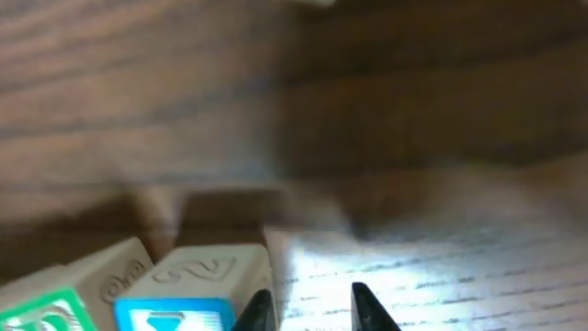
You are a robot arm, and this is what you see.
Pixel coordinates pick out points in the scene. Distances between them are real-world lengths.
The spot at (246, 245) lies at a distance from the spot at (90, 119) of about six centimetres.
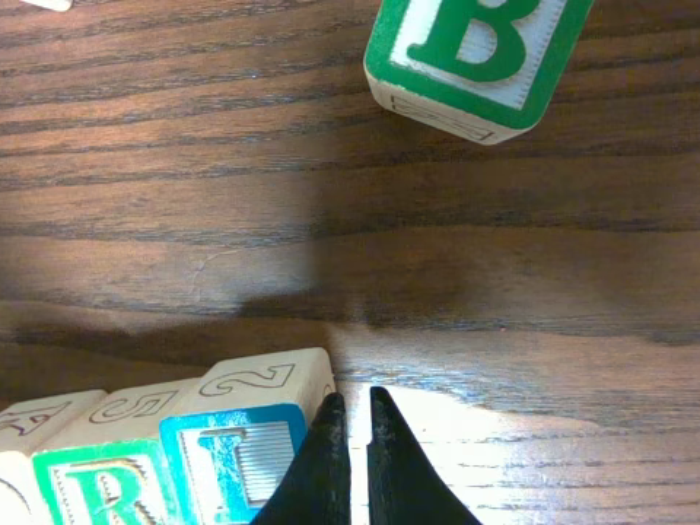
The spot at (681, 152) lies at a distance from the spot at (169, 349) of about thirteen centimetres.
